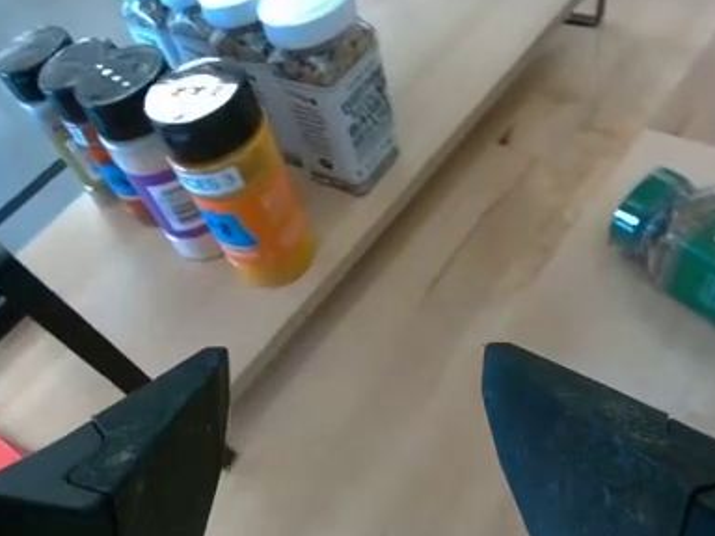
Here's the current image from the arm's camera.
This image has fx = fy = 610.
If a person looks straight into the lens, is the round green lid located at (665, 187) on their left side relative to the white-lidded spice jar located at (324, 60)?
=> yes
So that the arms' paths don't cross, which object should the right-hand arm in the image handle, the round green lid located at (665, 187) or the white-lidded spice jar?
=> the round green lid
Is a small leftward camera yaw a good way to centre the black lid located at (202, 103)?
=> yes
To slide the black lid located at (202, 103) away from the centre of the photo, which side of it should you push on, right or left?
=> right
